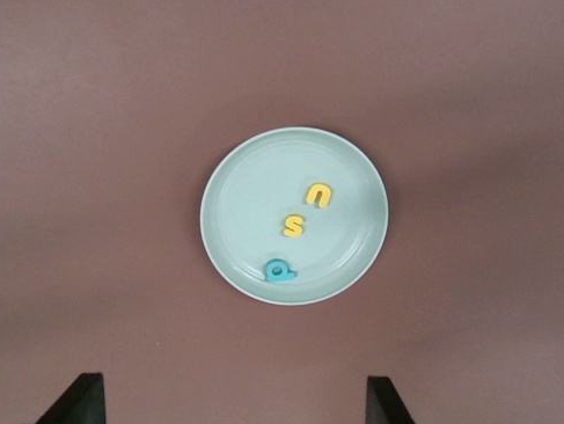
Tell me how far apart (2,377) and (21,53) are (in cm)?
38.7

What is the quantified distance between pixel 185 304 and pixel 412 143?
31.3 centimetres

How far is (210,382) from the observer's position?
56.1cm

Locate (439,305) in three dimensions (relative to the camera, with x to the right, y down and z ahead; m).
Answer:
(0.191, 0.114, 0.546)

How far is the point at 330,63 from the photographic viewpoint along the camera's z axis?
1.474 ft

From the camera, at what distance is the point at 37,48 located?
0.425 meters

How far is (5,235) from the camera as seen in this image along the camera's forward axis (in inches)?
18.93

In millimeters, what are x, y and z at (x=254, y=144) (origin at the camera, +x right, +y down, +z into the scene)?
(-28, -68, 454)

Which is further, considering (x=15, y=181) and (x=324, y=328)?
(x=324, y=328)

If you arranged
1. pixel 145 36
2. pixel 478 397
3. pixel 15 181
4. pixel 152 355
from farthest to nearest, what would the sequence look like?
pixel 478 397
pixel 152 355
pixel 15 181
pixel 145 36

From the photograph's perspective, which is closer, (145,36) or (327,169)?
(145,36)

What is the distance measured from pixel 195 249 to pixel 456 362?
0.363 m

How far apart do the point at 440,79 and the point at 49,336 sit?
52.8cm

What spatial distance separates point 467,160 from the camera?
0.490 metres

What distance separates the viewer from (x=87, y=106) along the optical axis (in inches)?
17.52

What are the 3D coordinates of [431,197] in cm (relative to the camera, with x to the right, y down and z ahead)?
(16.5, -1.6, 50.1)

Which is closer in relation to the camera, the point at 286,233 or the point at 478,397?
the point at 286,233

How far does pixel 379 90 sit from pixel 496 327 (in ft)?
1.087

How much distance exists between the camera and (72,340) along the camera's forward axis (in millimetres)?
528

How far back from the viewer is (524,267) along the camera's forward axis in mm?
536

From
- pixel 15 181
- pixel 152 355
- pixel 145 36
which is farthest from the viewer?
pixel 152 355

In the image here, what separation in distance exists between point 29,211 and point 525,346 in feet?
2.024

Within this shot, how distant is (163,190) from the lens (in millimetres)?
478
